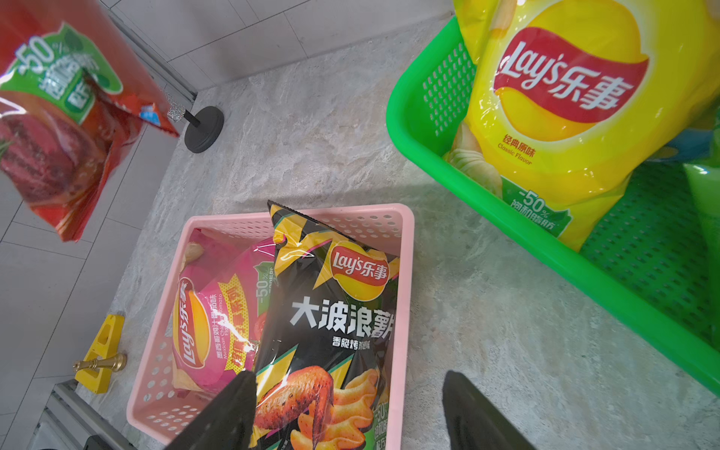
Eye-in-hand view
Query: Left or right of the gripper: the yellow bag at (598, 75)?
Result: right
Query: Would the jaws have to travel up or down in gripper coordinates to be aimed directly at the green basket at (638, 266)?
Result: down
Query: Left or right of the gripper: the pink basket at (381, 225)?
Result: right
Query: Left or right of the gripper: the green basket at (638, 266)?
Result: right
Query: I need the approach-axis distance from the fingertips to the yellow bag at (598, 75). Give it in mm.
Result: 112 millimeters
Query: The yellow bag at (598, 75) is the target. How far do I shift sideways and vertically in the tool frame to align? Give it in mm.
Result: right by 145 millimeters, up by 101 millimeters
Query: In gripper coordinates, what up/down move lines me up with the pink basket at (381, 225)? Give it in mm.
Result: down by 27 millimeters
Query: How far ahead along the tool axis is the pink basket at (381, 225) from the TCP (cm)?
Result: 19.3 centimeters
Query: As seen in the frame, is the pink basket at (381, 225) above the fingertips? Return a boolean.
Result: true
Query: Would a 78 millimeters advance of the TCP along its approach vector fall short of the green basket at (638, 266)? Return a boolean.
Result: true
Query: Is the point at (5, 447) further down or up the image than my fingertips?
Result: down
